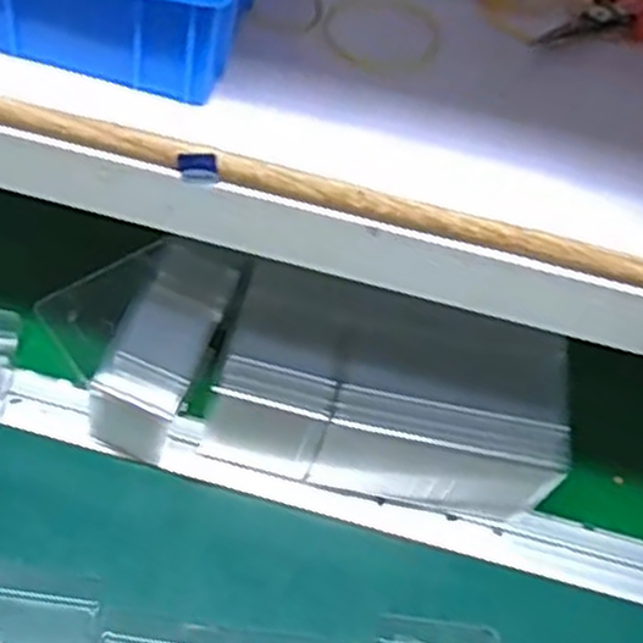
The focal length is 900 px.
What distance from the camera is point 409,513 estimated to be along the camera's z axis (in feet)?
1.912

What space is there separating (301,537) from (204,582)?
0.069 m

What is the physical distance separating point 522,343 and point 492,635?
0.173 metres

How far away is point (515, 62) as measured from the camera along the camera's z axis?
47.3cm

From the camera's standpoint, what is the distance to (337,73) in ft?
1.511

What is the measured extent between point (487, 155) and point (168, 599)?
0.290 metres

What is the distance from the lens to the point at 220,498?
552mm

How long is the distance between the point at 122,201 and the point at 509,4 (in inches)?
8.31

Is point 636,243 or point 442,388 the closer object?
point 636,243

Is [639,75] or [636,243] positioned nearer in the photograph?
[636,243]

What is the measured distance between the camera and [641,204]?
1.427 feet

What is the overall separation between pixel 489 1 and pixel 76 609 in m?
0.385

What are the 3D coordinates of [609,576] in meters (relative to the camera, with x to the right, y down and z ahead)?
(0.180, 0.165, 0.594)

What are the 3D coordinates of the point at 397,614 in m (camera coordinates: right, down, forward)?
(0.045, 0.175, 0.530)

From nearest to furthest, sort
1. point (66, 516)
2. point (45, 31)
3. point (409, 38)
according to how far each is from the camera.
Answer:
point (45, 31)
point (409, 38)
point (66, 516)

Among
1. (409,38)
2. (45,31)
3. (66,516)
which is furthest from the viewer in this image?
(66,516)

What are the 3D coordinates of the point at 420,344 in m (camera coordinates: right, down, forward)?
(0.055, 0.016, 0.553)

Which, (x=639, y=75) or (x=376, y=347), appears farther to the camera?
(x=376, y=347)

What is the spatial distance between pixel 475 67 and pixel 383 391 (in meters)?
0.179

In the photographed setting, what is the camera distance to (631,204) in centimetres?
43.6

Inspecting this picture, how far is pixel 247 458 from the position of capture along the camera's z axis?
56.2 cm

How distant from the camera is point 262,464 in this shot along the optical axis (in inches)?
22.14

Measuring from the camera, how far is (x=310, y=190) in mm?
414
